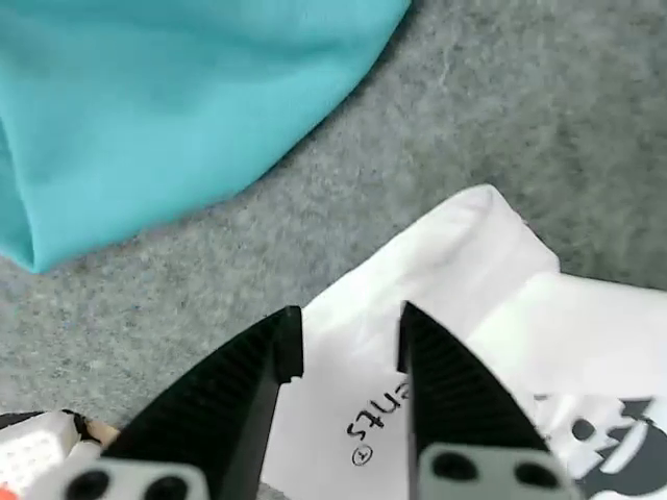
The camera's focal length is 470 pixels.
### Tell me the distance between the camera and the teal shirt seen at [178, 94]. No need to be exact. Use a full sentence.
The camera is separated from the teal shirt seen at [178, 94] by 0.15m.

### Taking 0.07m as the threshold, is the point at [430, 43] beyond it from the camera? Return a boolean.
true

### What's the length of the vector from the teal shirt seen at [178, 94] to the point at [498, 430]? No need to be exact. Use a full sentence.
The estimated distance from the point at [498, 430] to the teal shirt seen at [178, 94] is 0.13m.

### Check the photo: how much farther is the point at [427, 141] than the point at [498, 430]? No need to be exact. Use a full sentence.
In this image, the point at [427, 141] is behind the point at [498, 430] by roughly 0.09m.

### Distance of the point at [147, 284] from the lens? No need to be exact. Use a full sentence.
The point at [147, 284] is at a depth of 0.20m.

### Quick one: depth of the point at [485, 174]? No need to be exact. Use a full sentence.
From the lens, the point at [485, 174] is about 0.18m away.

